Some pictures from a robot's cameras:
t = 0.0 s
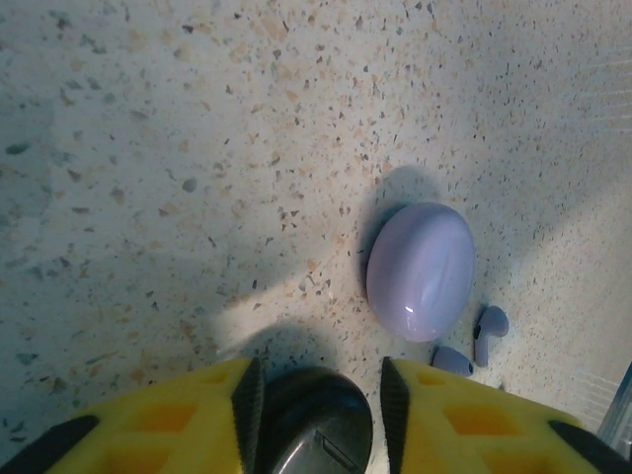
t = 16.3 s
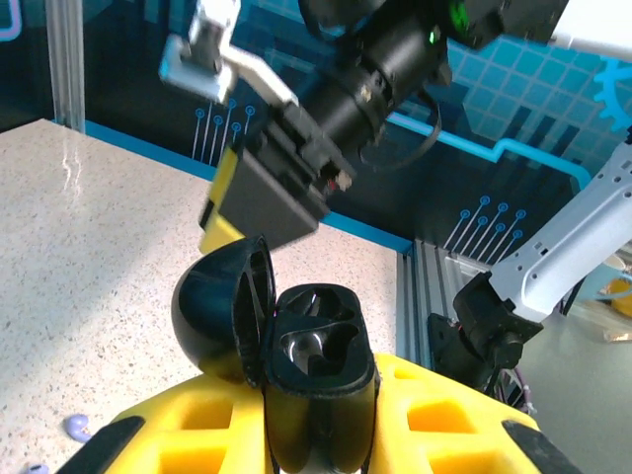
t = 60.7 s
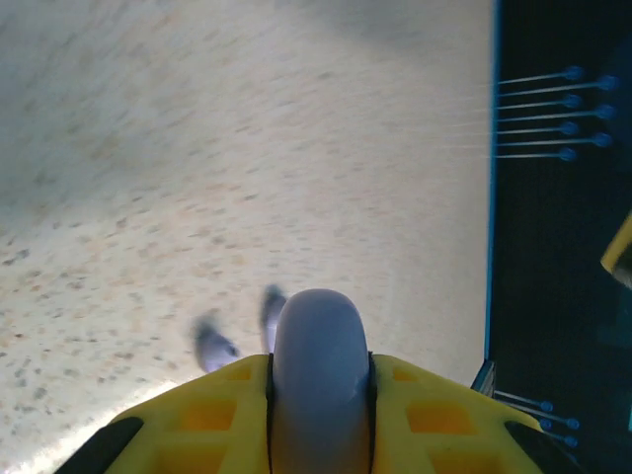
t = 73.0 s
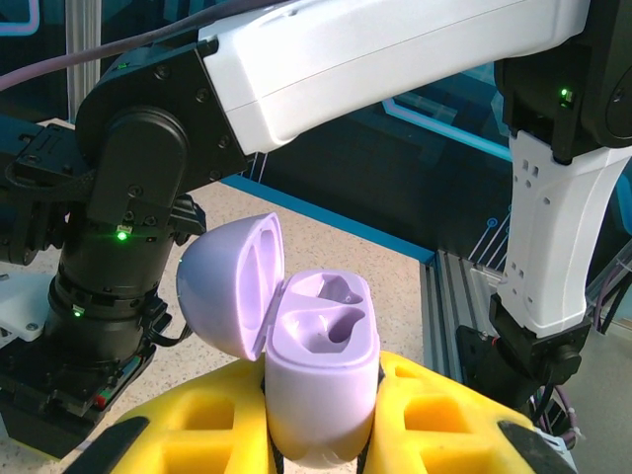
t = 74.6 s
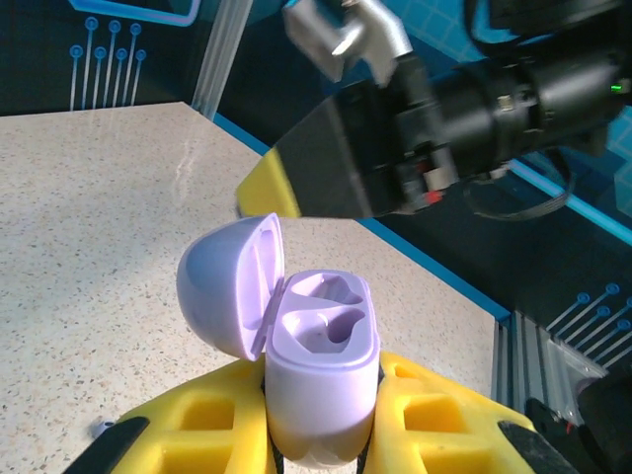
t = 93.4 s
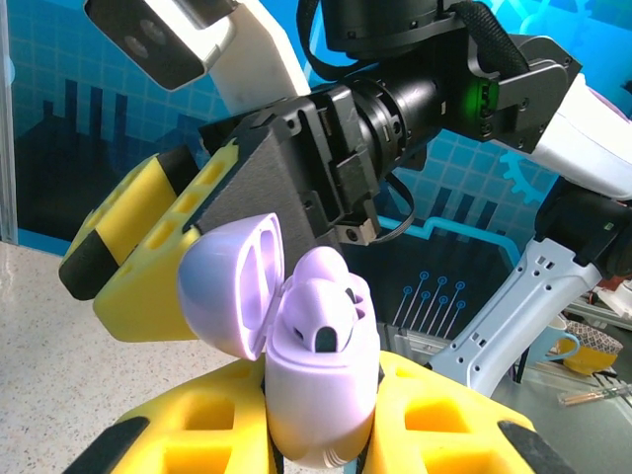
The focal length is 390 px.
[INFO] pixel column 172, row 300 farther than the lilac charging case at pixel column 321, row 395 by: 4 cm
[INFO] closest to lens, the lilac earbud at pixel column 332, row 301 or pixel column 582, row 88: the lilac earbud at pixel column 332, row 301
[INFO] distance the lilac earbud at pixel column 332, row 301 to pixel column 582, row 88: 28 cm
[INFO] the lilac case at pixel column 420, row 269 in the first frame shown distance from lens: 12 cm
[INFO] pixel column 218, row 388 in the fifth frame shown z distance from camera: 7 cm
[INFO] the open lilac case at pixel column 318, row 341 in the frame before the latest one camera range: 7 cm
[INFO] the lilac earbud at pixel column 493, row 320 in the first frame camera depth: 19 cm
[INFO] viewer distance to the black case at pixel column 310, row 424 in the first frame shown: 10 cm
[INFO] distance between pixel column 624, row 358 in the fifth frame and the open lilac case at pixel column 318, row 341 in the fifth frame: 79 cm
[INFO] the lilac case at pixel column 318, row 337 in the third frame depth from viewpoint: 8 cm
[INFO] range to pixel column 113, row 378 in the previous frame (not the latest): 30 cm
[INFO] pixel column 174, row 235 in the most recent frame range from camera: 10 cm
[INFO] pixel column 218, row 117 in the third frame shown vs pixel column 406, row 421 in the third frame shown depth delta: 11 cm
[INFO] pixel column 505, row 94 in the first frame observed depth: 18 cm
